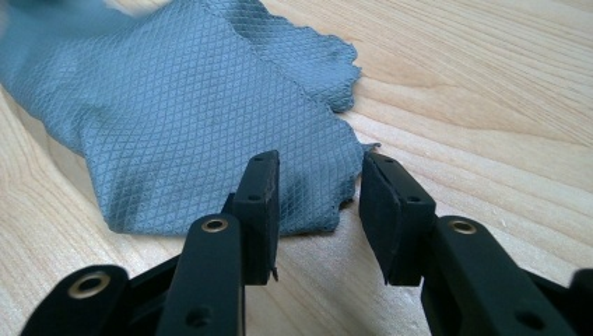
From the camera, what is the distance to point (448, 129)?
0.129m

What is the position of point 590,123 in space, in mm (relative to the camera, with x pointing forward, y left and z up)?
(129, -126, 19)

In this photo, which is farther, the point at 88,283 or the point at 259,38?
the point at 259,38

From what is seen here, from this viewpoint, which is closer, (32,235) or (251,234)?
(251,234)

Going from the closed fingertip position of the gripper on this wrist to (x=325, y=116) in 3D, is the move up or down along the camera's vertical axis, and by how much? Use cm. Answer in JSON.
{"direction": "up", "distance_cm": 2.5}

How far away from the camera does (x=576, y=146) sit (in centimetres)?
12.3

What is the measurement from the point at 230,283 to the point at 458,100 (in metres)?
0.130

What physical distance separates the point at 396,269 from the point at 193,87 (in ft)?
0.298

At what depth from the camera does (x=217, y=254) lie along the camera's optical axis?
0.188 feet

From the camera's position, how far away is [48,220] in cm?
11.1

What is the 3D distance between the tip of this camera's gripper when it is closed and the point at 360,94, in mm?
53

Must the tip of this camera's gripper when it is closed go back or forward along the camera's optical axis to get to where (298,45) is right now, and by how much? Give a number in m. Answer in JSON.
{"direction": "forward", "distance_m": 0.029}

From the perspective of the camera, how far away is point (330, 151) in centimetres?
10.4

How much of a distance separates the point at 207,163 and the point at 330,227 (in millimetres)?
46

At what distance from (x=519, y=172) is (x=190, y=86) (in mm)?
130

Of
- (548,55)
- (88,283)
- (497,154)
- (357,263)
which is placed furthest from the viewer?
(548,55)

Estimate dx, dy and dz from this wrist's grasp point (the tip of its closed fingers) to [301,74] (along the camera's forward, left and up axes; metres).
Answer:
(0.015, 0.007, 0.045)

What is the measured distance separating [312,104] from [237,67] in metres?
0.032

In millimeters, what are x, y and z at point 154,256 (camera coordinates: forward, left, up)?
(99, 46, -29)

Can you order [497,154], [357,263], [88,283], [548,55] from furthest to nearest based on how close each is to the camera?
[548,55]
[497,154]
[357,263]
[88,283]

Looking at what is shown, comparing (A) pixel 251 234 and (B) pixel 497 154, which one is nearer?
(A) pixel 251 234

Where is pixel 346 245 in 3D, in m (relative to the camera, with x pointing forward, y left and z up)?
(0.104, -0.017, -0.027)

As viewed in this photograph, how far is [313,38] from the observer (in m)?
0.145

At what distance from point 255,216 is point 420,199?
36mm

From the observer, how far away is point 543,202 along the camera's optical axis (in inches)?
4.37

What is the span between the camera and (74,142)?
10.5cm

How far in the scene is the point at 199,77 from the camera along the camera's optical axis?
0.371 ft
